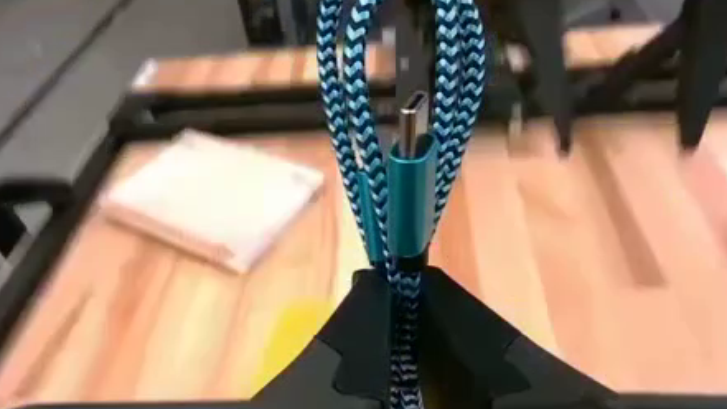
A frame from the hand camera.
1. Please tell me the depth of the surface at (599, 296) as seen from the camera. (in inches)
15.2 inches.
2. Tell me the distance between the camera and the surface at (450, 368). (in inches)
2.8 inches.
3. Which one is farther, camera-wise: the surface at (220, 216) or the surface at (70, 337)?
The surface at (220, 216).
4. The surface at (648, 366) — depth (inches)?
13.5 inches.
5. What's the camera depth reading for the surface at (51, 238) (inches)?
18.3 inches.
